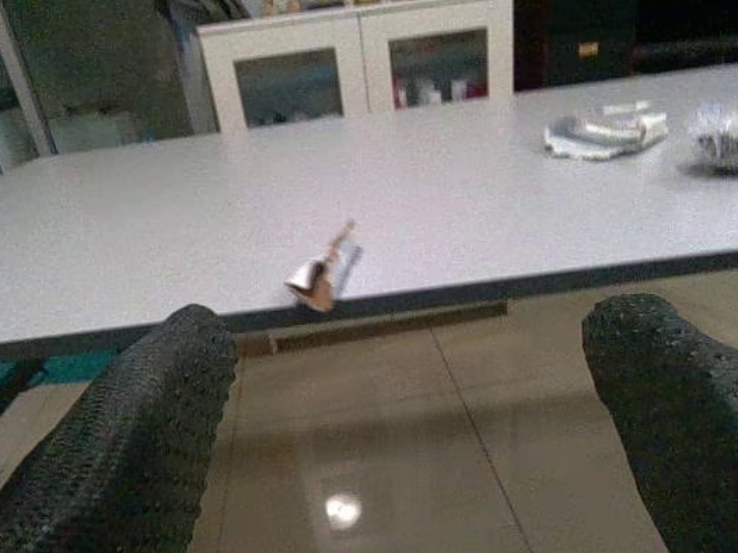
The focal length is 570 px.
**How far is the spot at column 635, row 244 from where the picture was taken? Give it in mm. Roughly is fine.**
404 mm.

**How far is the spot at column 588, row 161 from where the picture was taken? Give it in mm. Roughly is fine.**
597 mm.

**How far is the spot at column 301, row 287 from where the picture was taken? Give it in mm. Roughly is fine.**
367 mm.

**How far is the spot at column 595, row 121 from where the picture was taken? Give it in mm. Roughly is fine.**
629 mm.

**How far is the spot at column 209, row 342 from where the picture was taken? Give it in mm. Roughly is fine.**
92 mm.

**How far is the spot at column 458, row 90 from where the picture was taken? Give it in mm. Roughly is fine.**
1462 mm.

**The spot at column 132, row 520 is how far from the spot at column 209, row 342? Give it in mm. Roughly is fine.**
34 mm.

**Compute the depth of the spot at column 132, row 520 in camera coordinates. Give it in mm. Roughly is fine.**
62 mm.

